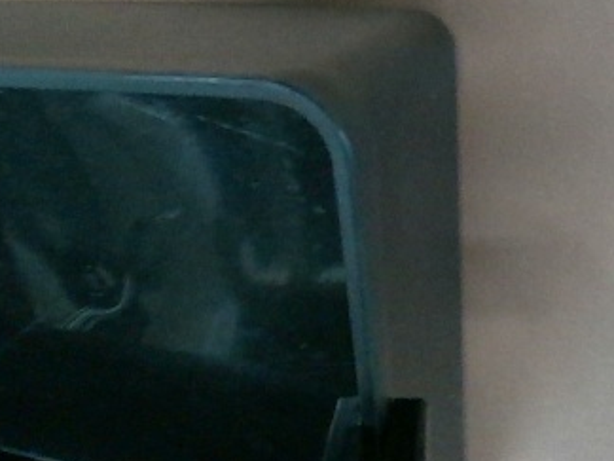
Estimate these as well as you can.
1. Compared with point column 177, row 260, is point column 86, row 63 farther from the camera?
Nope.
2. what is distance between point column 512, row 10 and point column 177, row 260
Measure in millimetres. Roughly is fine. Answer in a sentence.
The 3D distance between point column 512, row 10 and point column 177, row 260 comes to 156 mm.
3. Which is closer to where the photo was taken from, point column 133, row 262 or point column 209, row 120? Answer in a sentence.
Weighing point column 133, row 262 against point column 209, row 120 for camera distance, the nearer is point column 209, row 120.
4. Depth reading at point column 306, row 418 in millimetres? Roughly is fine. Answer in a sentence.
The camera's distance to point column 306, row 418 comes out to 292 mm.
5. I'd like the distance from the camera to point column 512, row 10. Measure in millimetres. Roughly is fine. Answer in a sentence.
The scene depth at point column 512, row 10 is 199 mm.
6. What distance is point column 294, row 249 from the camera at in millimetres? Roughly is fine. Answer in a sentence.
The depth of point column 294, row 249 is 264 mm.
